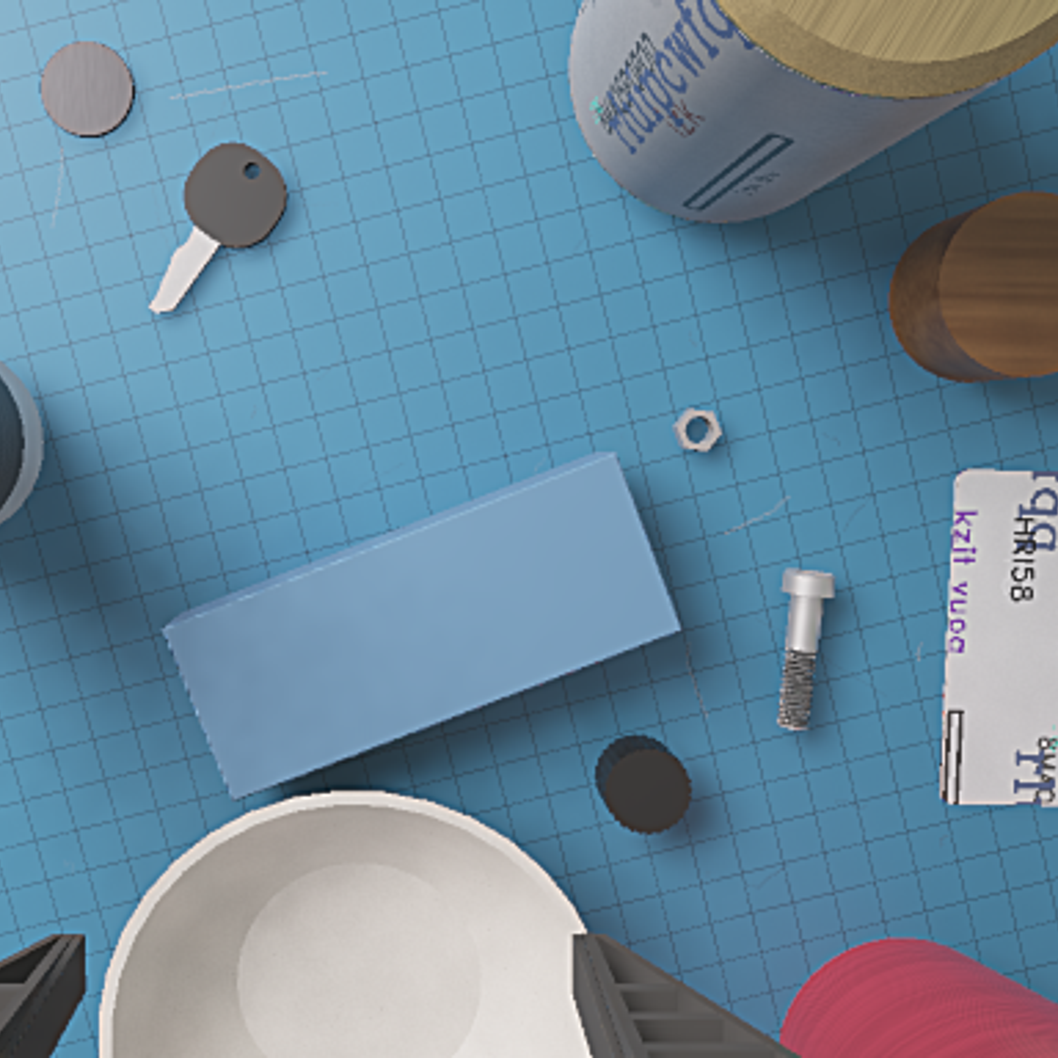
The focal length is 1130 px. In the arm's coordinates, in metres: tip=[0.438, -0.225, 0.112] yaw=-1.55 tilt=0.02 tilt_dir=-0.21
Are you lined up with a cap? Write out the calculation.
Cap: at (643, 783)
Where the gripper would land: (355, 743)
Offset right in the image ≈ 0.071 m
Offset up in the image ≈ -0.013 m
Image right, in the arm's axes = (cos(yaw), sin(yaw)) = (cos(-1.55), sin(-1.55)) = (0.021, -1.000)
Image up, in the arm's axes = (-sin(yaw), cos(yaw)) = (1.000, 0.021)
Move = offset right × image right + offset up × image up = 0.071 × (0.021, -1.000) + (-0.013) × (1.000, 0.021) = (-0.012, -0.071) m
Goal = tip + move = (0.438, -0.225) + (-0.012, -0.071) = (0.426, -0.296) m
Distance to move = √((-0.012)² + (-0.071)²) = 0.072 m
Lined up (within 0.02 m)? 0.072 ≥ 0.02, so no
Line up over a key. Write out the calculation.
Key: at (224, 213)
Where the gripper would land: (355, 743)
Offset right in the image ≈ -0.031 m
Offset up in the image ≈ 0.127 m
Image right, in the arm's axes = (cos(yaw), sin(yaw)) = (cos(-1.55), sin(-1.55)) = (0.021, -1.000)
Image up, in the arm's axes = (-sin(yaw), cos(yaw)) = (1.000, 0.021)
Move = offset right × image right + offset up × image up = -0.031 × (0.021, -1.000) + 0.127 × (1.000, 0.021) = (0.126, 0.034) m
Goal = tip + move = (0.438, -0.225) + (0.126, 0.034) = (0.564, -0.191) m
Distance to move = √(0.126² + 0.034²) = 0.131 m
Lined up before moving (within 0.02 m)? 0.131 ≥ 0.02, so no
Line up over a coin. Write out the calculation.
Coin: at (86, 89)
Where the gripper would land: (355, 743)
Offset right in the image ≈ -0.065 m
Offset up in the image ≈ 0.157 m
Image right, in the arm's axes = (cos(yaw), sin(yaw)) = (cos(-1.55), sin(-1.55)) = (0.021, -1.000)
Image up, in the arm's axes = (-sin(yaw), cos(yaw)) = (1.000, 0.021)
Move = offset right × image right + offset up × image up = -0.065 × (0.021, -1.000) + 0.157 × (1.000, 0.021) = (0.156, 0.068) m
Goal = tip + move = (0.438, -0.225) + (0.156, 0.068) = (0.594, -0.157) m
Distance to move = √(0.156² + 0.068²) = 0.170 m
Lined up before moving (within 0.02 m)? 0.170 ≥ 0.02, so no
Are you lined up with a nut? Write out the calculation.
Nut: at (712, 431)
Where the gripper would land: (355, 743)
Offset right in the image ≈ 0.089 m
Offset up in the image ≈ 0.073 m
Image right, in the arm's axes = (cos(yaw), sin(yaw)) = (cos(-1.55), sin(-1.55)) = (0.021, -1.000)
Image up, in the arm's axes = (-sin(yaw), cos(yaw)) = (1.000, 0.021)
Move = offset right × image right + offset up × image up = 0.089 × (0.021, -1.000) + 0.073 × (1.000, 0.021) = (0.075, -0.087) m
Goal = tip + move = (0.438, -0.225) + (0.075, -0.087) = (0.513, -0.312) m
Distance to move = √(0.075² + (-0.087)²) = 0.115 m
Lined up (within 0.02 m)? 0.115 ≥ 0.02, so no
